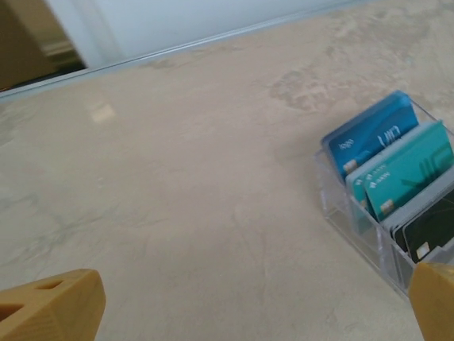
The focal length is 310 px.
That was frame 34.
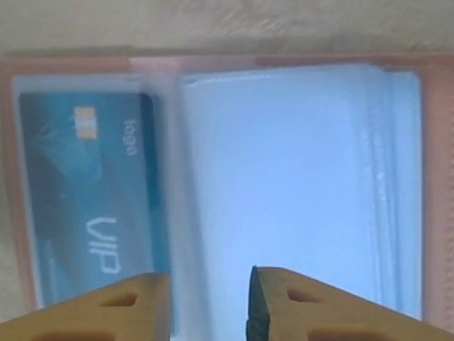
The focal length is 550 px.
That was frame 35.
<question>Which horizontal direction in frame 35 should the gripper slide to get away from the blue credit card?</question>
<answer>Right</answer>
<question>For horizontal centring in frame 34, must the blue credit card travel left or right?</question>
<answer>Left</answer>
